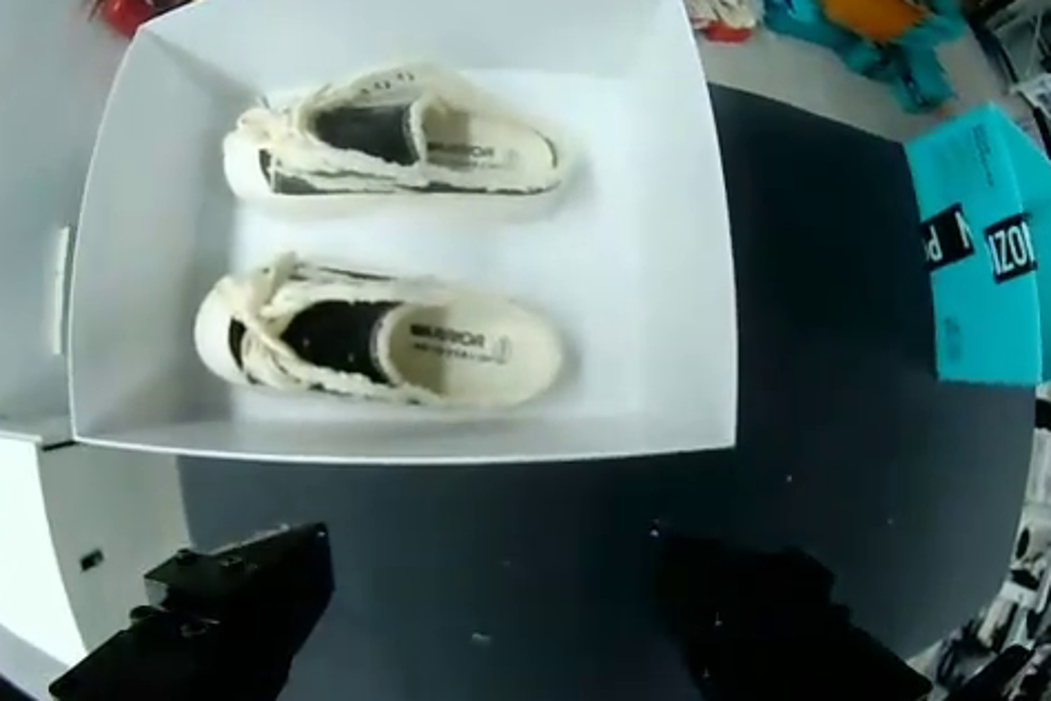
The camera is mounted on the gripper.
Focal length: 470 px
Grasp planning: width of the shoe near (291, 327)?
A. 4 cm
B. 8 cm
B
